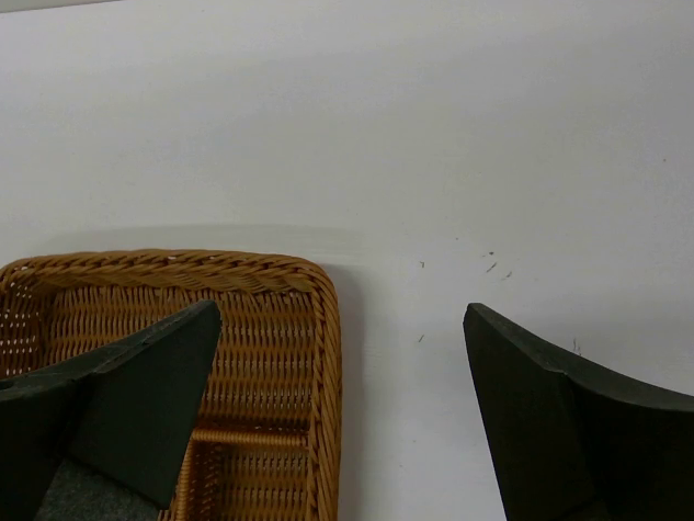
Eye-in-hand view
**The spot at column 12, row 285: more than 47 cm from the lens or not?
a. Yes
b. No**
b

**please estimate depth for the spot at column 508, row 160
a. 20 cm
b. 36 cm**
b

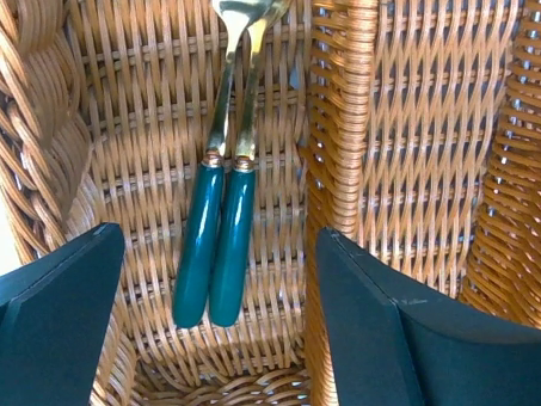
**The spot at column 184, row 216: more than 30 cm from the lens or not?
a. Yes
b. No**
b

**please estimate depth for the spot at column 475, row 100
a. 37 cm
b. 20 cm**
b

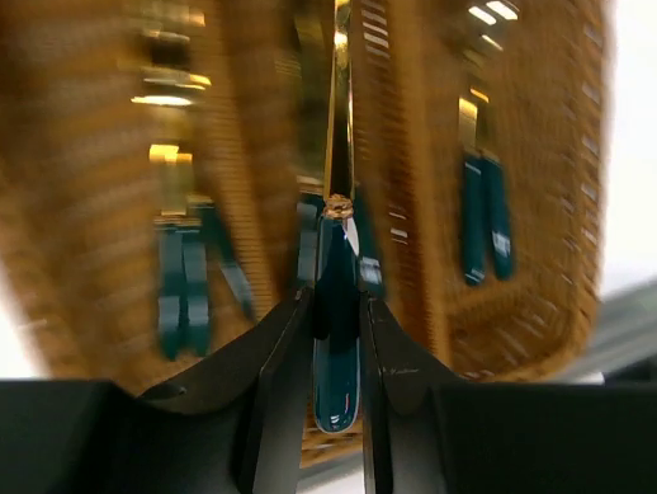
**The spot at column 575, row 318: more than 63 cm from the lens or not?
a. Yes
b. No**
b

**please estimate depth for the spot at column 524, row 339
a. 51 cm
b. 12 cm
c. 20 cm
d. 32 cm**
d

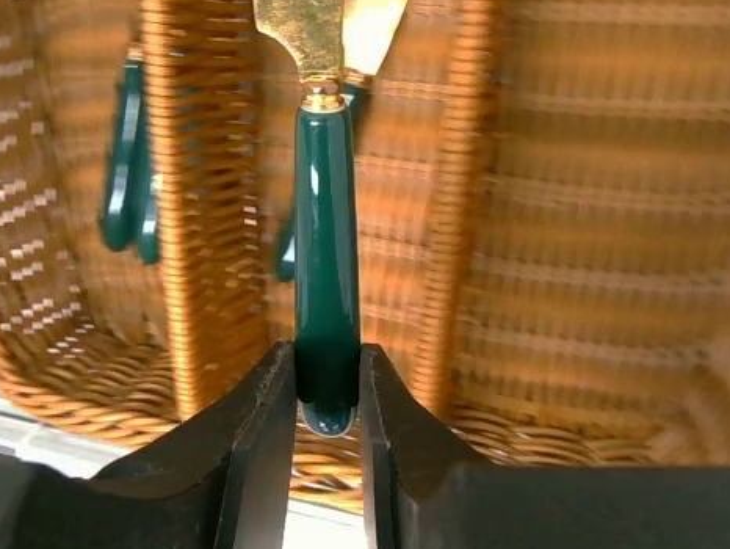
**The spot at column 88, row 220: more than 60 cm from the lens or not?
a. Yes
b. No**
b

**please estimate depth for the spot at column 361, row 353
a. 7 cm
b. 14 cm**
b

